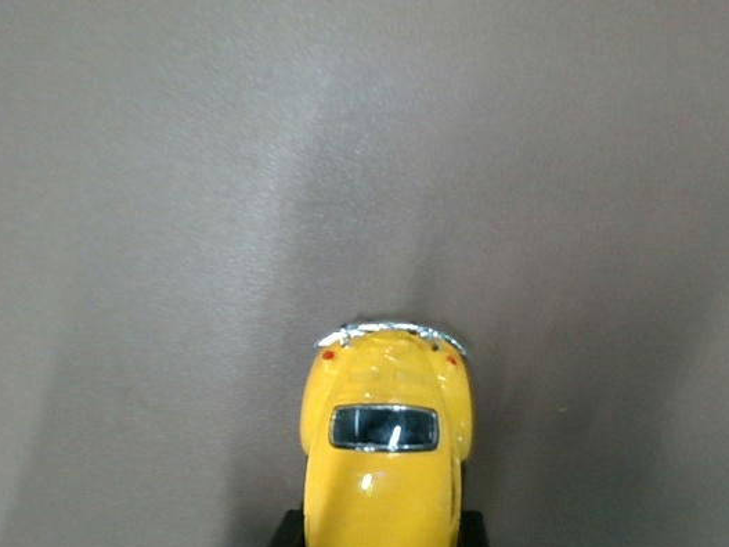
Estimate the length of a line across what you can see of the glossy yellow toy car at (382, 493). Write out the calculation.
True span ≈ 3.9 cm
Endpoints: (304, 492), (459, 495)
Span in the image = √((459 - 304)² + (495 - 492)²) = 155 px
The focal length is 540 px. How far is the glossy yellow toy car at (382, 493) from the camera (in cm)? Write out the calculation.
Depth = focal length · true span / span in the image = 540 · 3.9 / 155 = 13.6 cm
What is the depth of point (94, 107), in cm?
14.3
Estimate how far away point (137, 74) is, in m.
0.142
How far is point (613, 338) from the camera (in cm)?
15.7
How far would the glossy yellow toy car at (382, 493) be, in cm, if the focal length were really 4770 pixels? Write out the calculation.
Depth = focal length · true span / span in the image = 4770 · 3.9 / 155 = 120.0 cm
